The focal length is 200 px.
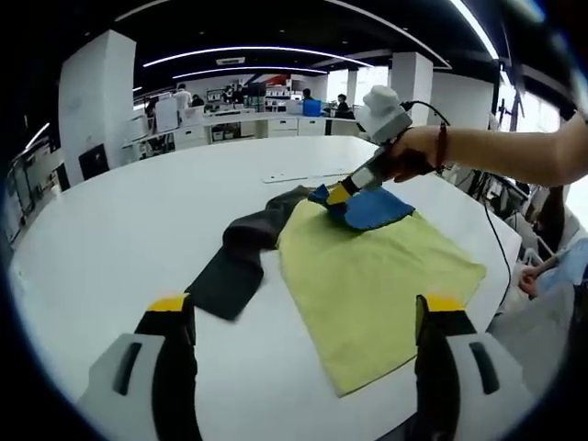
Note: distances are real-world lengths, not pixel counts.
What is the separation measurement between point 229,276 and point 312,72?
7527mm

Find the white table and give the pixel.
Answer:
(129, 230)

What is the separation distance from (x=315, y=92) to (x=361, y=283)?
7.22 meters

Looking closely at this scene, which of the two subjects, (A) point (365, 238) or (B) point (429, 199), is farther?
(B) point (429, 199)

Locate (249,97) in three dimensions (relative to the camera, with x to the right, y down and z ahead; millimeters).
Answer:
(-1532, -3394, 4664)

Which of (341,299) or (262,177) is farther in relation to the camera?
(262,177)

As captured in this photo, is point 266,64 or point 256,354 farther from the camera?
point 266,64

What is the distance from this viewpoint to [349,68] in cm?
483.2

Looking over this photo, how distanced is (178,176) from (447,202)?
0.93m

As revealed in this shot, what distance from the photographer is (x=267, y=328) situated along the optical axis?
0.20 m

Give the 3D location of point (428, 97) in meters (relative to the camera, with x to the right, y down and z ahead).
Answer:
(2.874, -2.712, 3.119)

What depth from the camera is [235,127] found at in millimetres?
4191

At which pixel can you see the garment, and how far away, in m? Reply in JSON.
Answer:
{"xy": [367, 272], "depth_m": 0.272}

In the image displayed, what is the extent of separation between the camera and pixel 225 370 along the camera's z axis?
0.481 ft

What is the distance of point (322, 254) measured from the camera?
0.989 ft

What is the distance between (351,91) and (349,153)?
19.026 feet

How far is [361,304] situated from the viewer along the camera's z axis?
0.742 feet

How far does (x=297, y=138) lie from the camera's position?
1050 mm

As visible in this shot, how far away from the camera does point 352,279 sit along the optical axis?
26.0cm
